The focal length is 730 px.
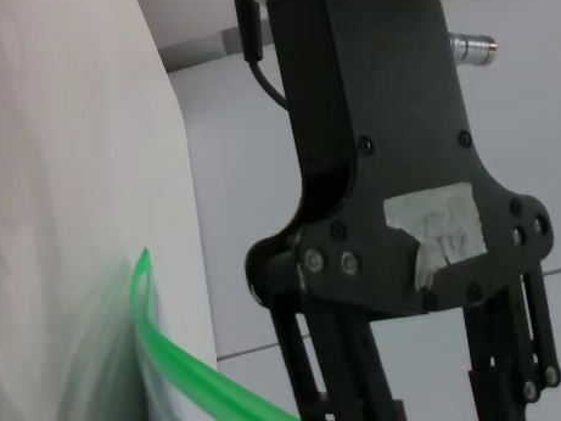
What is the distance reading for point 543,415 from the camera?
1.618 ft

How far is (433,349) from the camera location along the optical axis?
524mm

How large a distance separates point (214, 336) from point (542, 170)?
0.282 meters

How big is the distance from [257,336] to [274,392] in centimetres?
4.9

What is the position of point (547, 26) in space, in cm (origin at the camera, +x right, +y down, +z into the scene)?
(22.5, -15.6, 62.9)

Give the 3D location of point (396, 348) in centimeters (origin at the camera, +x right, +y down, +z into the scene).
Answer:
(8.3, 9.9, 52.9)

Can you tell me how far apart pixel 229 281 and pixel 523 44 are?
0.316 m

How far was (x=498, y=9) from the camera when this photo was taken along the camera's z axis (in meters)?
0.645

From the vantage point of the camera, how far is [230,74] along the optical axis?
0.662 metres

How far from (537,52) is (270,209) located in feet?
0.845

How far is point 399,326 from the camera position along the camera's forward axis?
1.753ft

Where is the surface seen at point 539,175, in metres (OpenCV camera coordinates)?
(0.199, -0.027, 0.569)

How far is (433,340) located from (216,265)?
0.592ft

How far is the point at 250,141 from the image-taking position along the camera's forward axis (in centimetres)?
63.4

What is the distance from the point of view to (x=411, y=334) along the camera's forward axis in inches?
20.91

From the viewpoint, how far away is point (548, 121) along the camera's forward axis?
588mm

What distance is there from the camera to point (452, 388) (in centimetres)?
51.1

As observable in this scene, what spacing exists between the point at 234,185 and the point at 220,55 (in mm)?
121
